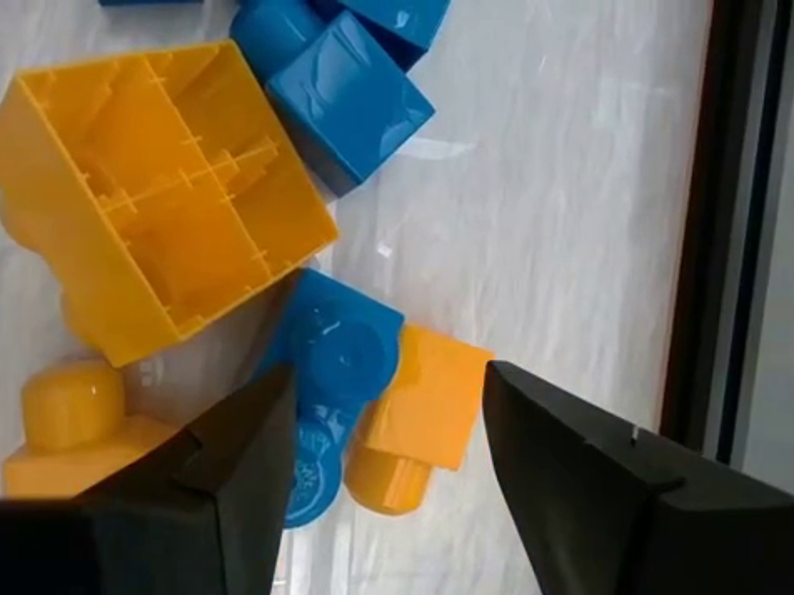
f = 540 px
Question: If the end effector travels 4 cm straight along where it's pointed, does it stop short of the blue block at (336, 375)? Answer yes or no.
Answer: No

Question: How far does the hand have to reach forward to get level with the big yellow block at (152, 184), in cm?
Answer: 3.4 cm along the approach axis.

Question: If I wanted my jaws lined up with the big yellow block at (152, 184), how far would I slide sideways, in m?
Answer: Roughly 0.054 m to the left for the big yellow block at (152, 184).

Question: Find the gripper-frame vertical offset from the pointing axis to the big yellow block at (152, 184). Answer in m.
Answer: In the end effector's frame, the vertical correction needed to align with the big yellow block at (152, 184) is 0.036 m up.

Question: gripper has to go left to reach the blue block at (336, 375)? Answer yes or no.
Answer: Yes

